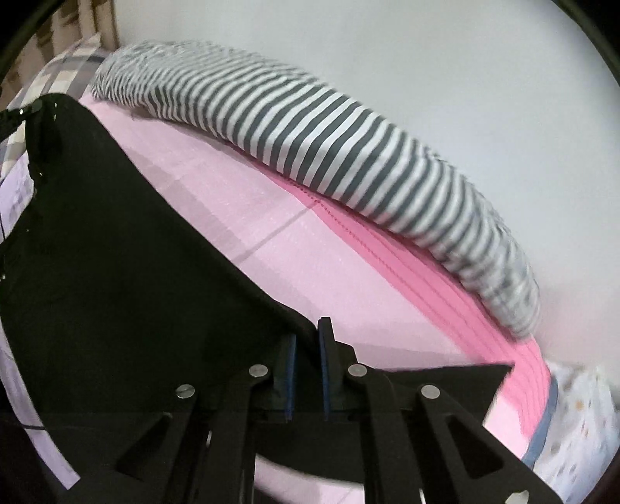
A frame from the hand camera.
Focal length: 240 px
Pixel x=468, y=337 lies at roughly 0.229 meters from the camera.
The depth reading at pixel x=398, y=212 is 0.235 meters.
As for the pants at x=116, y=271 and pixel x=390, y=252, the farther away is pixel x=390, y=252.
